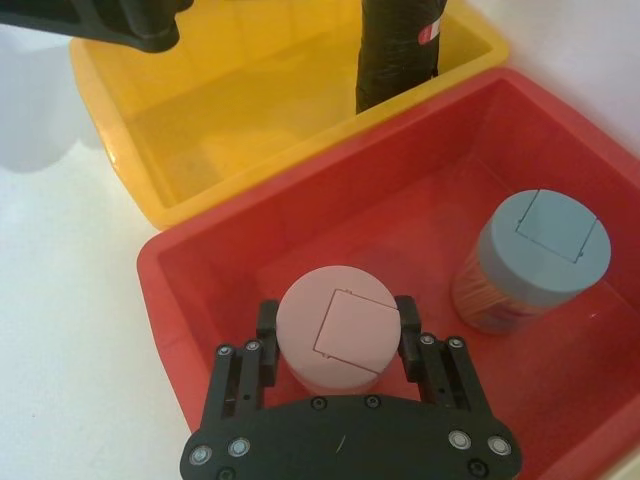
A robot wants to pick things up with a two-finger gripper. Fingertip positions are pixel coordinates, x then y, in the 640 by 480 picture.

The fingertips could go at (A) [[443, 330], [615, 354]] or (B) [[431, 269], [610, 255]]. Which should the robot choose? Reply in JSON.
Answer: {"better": "B", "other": "slips"}

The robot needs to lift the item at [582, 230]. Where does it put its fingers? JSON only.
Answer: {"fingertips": [[464, 220], [588, 318]]}

